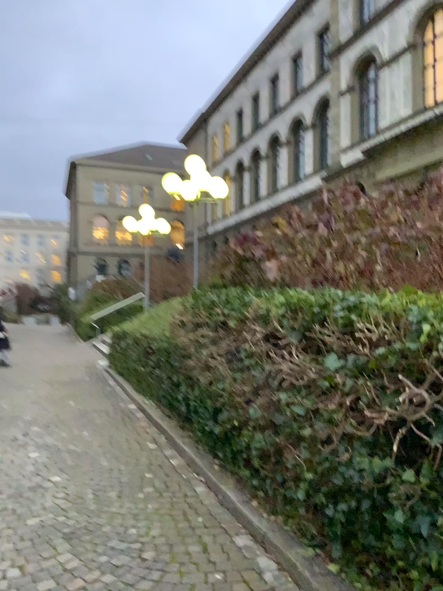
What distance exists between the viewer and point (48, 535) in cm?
310

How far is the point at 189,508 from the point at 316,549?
3.75 feet

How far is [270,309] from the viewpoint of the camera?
349cm

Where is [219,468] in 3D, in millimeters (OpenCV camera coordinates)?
(-11, 1486, 4043)

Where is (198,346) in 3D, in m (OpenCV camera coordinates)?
(-0.22, 0.56, 4.80)

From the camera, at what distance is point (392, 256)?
3.63 m

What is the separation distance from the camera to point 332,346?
2.71 metres

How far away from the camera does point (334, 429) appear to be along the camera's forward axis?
2.58 m

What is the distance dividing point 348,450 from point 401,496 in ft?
1.12

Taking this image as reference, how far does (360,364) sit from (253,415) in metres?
1.04

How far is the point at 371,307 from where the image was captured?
256cm

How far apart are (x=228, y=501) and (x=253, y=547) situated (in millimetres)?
798

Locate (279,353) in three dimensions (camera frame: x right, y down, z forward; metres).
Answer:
(0.39, 0.43, 3.24)

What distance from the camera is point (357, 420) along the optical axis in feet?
8.22

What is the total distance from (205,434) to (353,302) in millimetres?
2152

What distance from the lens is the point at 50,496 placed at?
12.3 feet

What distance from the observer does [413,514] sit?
205 centimetres

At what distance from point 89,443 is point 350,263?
121 inches
